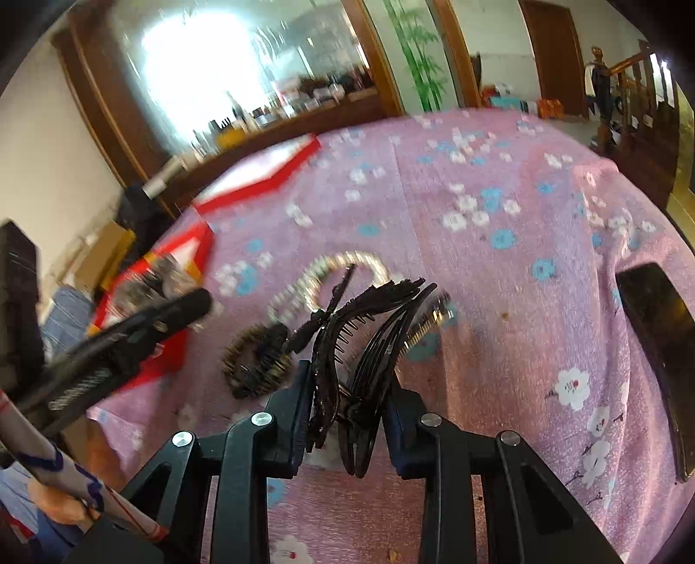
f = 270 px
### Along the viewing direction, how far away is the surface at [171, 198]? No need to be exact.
1.08m.

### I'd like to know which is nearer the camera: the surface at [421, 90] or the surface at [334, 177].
The surface at [334, 177].

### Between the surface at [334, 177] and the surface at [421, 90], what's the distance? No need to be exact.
0.66m.

